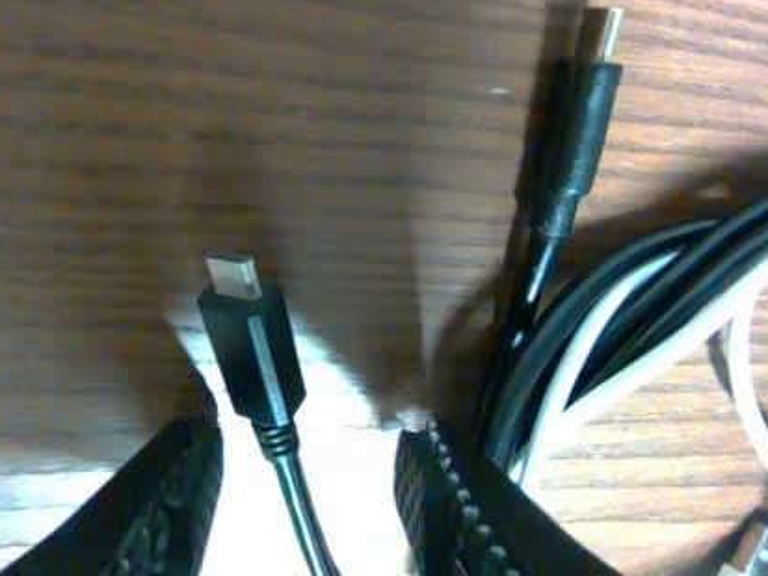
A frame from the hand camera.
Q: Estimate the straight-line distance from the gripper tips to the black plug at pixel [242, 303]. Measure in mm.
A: Roughly 30 mm.
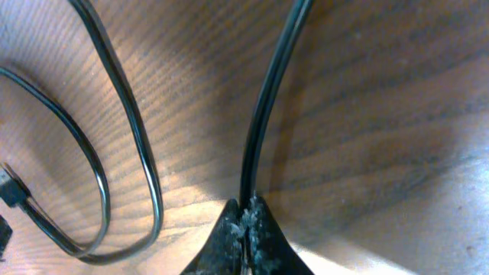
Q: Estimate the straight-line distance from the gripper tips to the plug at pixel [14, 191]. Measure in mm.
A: Roughly 222 mm.
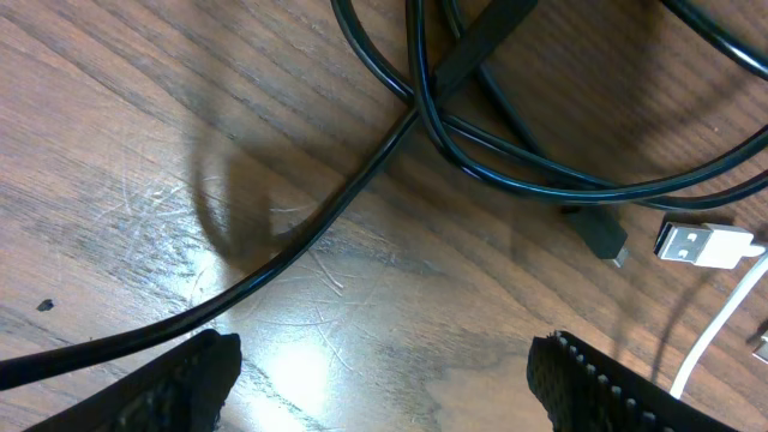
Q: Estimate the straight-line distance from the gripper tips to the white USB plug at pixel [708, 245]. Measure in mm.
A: Roughly 111 mm.
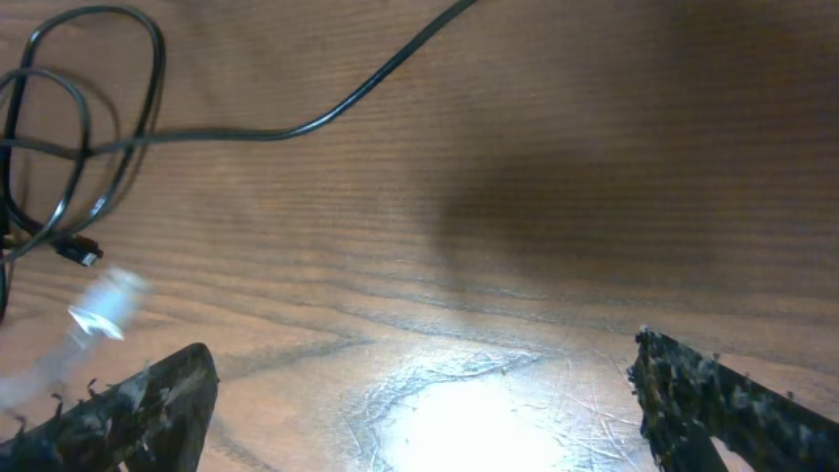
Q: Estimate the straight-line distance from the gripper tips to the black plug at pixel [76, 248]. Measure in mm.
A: Roughly 256 mm.
